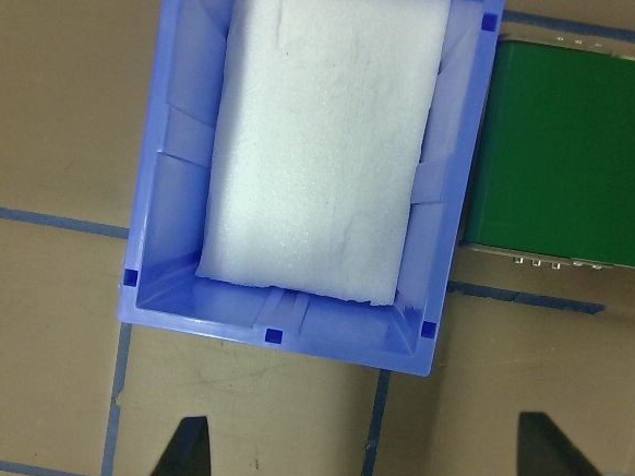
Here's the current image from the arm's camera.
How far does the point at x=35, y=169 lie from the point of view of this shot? roughly 17.8in
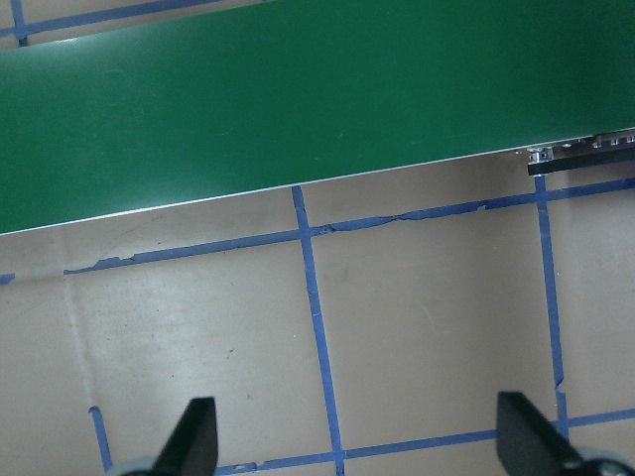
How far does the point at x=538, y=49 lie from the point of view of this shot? roughly 14.8in
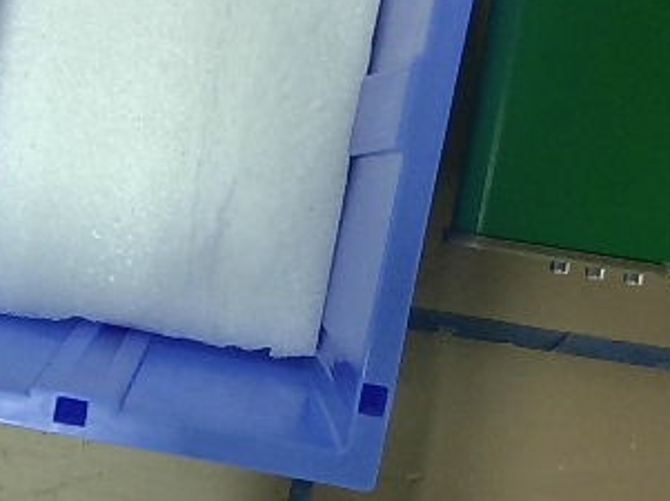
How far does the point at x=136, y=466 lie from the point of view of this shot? roughly 18.3in
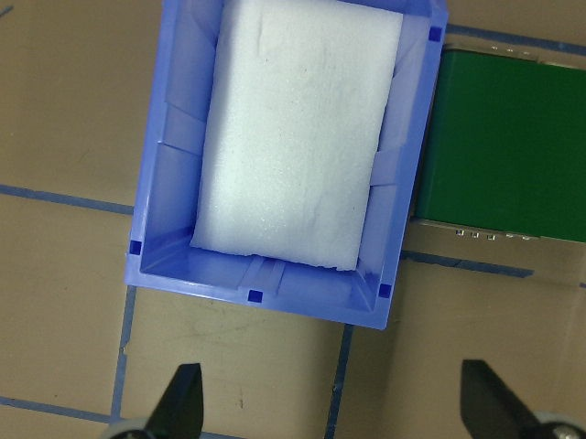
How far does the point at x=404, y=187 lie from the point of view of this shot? roughly 12.3in
